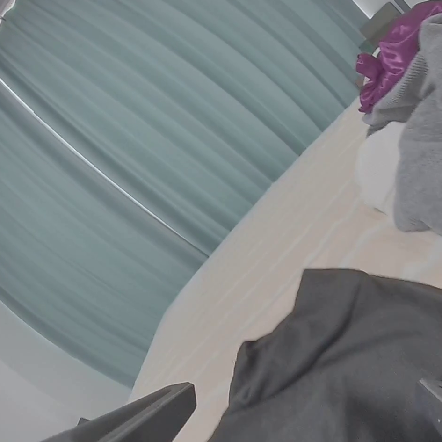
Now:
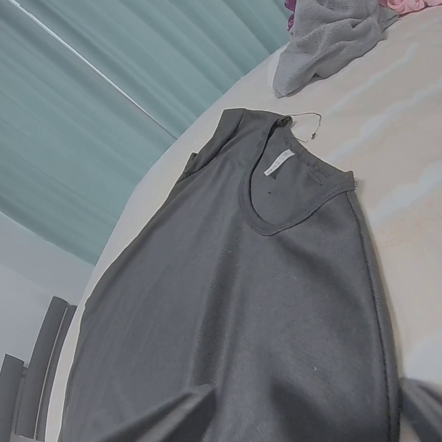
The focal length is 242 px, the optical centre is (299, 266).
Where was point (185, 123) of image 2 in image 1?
[215, 238]
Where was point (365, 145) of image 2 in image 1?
out of view
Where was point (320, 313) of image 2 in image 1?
out of view
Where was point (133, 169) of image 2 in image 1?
[161, 288]
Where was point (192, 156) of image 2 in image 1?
[246, 347]
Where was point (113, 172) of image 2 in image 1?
[141, 291]
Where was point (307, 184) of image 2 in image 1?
out of view
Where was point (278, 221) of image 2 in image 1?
out of view
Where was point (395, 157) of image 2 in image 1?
out of view
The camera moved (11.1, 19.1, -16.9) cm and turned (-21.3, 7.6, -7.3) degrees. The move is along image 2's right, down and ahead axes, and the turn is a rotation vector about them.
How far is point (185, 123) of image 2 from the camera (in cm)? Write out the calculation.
In image 1: (215, 238)
Lens distortion: too large to triangulate
Depth: about 130.8 cm
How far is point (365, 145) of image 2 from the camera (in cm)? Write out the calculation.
In image 1: out of view, so can't triangulate
Depth: about 16.0 cm
